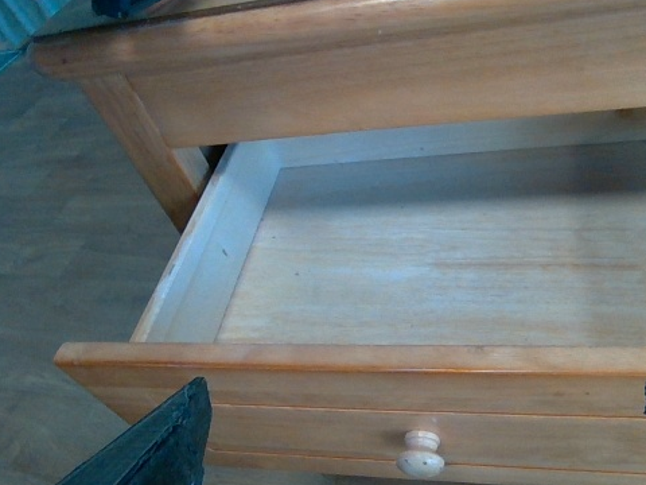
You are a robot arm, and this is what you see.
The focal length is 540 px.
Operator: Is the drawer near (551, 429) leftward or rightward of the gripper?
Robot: right
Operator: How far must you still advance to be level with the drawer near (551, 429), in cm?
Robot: 11 cm
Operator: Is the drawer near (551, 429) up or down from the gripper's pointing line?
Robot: down
